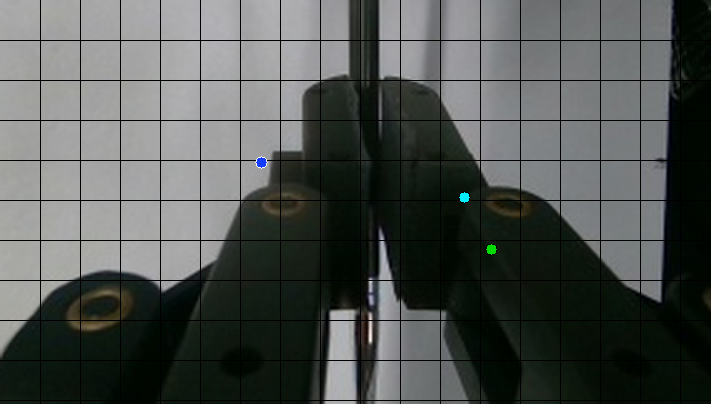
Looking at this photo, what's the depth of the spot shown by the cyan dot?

87 millimetres.

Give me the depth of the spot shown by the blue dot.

171 millimetres.

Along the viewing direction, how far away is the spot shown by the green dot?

73 millimetres.

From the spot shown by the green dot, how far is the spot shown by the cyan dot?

16 millimetres.

